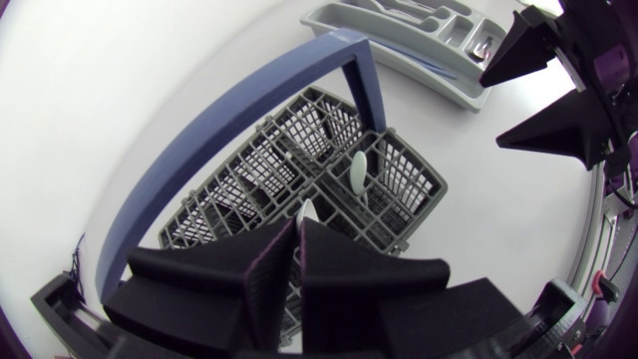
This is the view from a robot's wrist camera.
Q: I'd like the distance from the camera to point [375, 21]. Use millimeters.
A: 345 millimeters
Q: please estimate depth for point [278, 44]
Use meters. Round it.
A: 0.45 meters
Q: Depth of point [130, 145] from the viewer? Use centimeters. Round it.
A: 48 centimeters
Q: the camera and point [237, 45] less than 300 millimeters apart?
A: no
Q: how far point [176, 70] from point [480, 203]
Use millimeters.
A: 686 millimeters
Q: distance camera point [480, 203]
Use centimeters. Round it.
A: 22 centimeters
